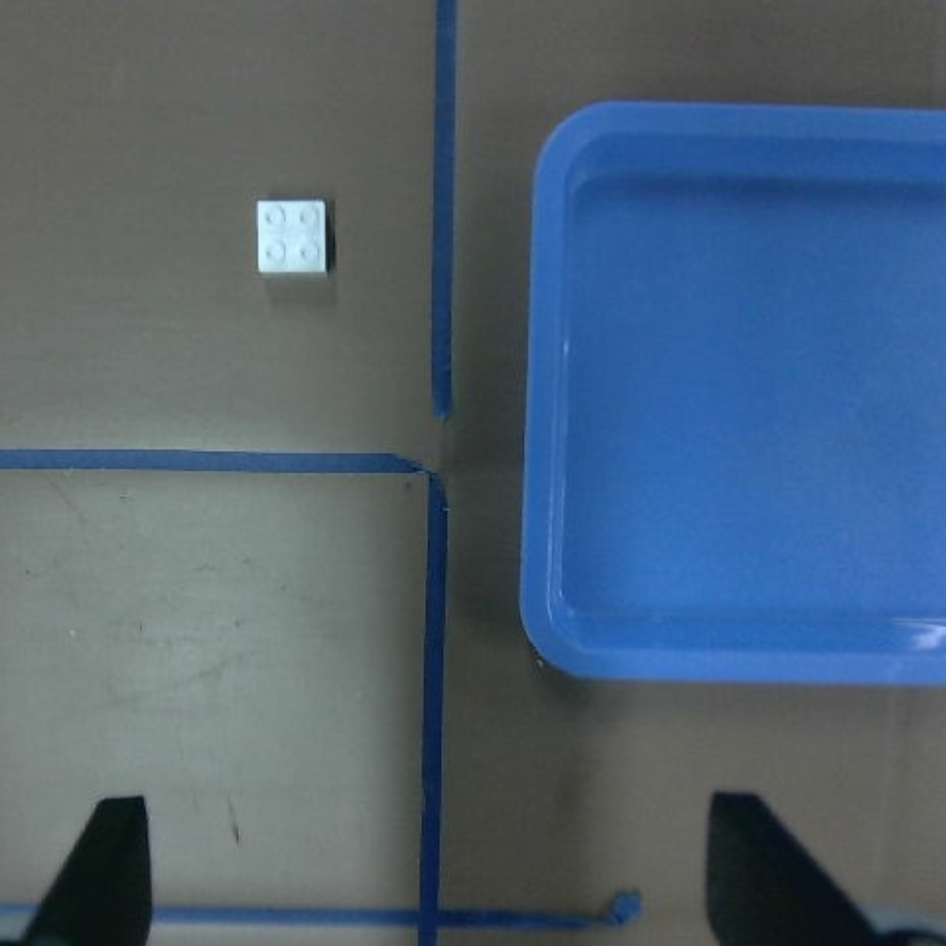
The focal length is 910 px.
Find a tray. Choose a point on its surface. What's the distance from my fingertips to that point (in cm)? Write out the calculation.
Where the fingertips would meet: pixel (432, 804), depth ≈ 16.0 cm
Tray: pixel (757, 458), depth ≈ 46.0 cm
Forward = object depth - fingertip depth = 46.0 - 16.0 = 30.0 cm
Right of the fingertips ≈ 18.7 cm
Down from the fingertips ≈ -6.7 cm
Straight-line distance = sqrt(forward^2 + right^2 + down^2) = sqrt(30.0^2 + 18.7^2 + (-6.7)^2) = 36.0 cm
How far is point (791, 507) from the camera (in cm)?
46.3
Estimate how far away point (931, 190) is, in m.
0.445
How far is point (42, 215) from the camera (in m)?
0.450
